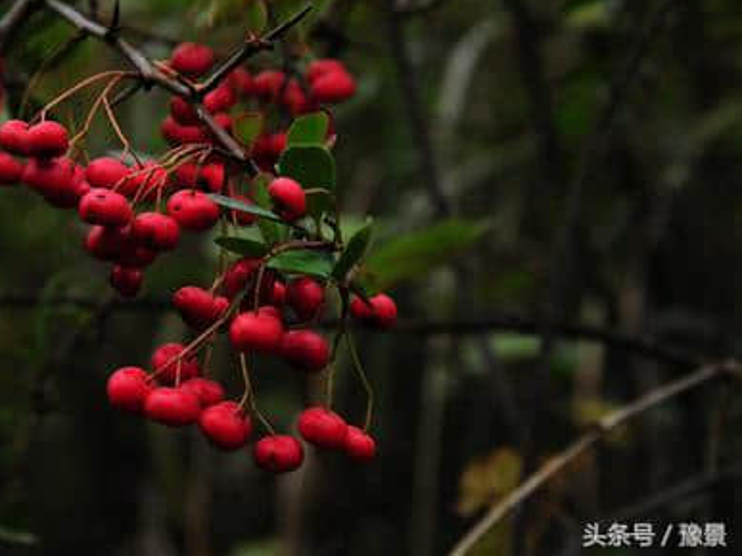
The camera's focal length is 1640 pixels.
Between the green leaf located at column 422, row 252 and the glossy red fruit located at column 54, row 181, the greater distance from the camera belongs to the green leaf.
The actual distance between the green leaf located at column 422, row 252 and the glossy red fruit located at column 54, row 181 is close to 9 centimeters.
